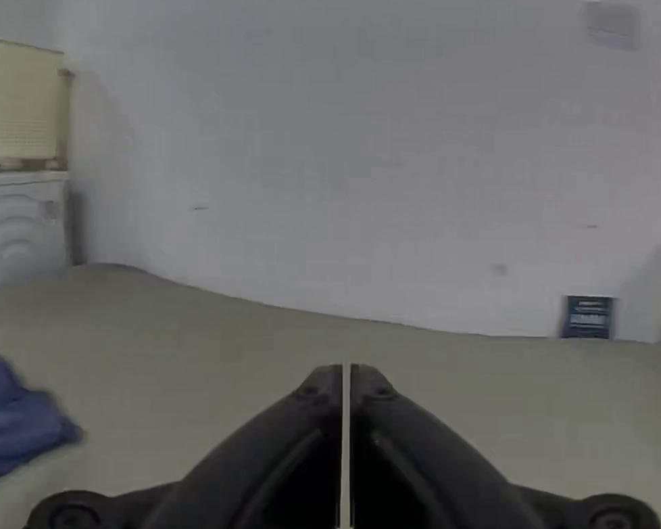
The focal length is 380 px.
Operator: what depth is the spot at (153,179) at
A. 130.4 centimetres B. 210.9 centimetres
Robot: A.
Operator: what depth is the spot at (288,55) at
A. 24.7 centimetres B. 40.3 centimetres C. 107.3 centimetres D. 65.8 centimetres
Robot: C.
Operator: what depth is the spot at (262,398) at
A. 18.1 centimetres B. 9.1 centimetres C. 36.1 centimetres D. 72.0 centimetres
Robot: D.
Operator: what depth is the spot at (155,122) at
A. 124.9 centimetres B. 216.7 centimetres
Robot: A.
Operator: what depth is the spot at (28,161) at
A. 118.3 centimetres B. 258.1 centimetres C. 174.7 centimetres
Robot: A.
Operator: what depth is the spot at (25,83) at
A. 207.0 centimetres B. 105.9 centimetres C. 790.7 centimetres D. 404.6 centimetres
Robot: B.
